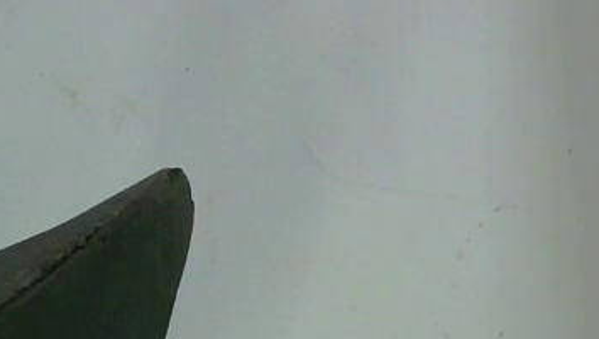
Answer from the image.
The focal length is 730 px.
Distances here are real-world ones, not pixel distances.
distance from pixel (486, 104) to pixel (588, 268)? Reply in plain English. The actual distance between pixel (486, 104) and pixel (588, 268) is close to 14.2 centimetres.
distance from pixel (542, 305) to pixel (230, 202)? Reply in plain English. The actual distance between pixel (542, 305) and pixel (230, 202) is close to 20.1 centimetres.
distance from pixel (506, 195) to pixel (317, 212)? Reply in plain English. The actual distance between pixel (506, 195) and pixel (317, 212) is close to 13.1 centimetres.
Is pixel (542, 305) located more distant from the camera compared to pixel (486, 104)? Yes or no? No.
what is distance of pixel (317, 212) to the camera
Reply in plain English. The camera is separated from pixel (317, 212) by 45.9 centimetres.
